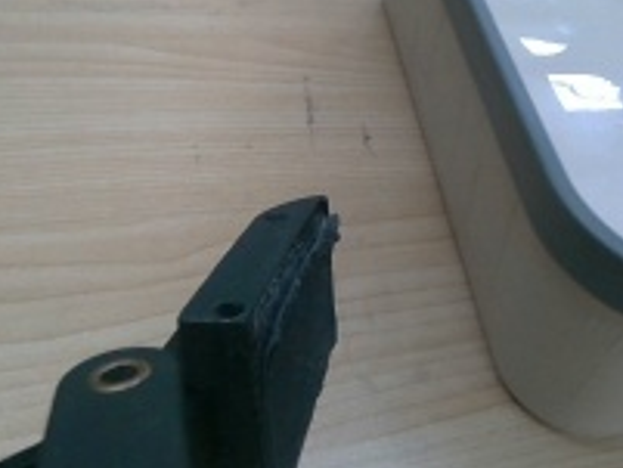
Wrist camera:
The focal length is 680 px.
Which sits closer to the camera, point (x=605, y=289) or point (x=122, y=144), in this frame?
Point (x=605, y=289) is in front.
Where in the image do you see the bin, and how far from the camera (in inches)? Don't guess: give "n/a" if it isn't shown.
(x=587, y=255), 5.0 in
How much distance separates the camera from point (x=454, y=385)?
The camera is 7.9 in from point (x=454, y=385).
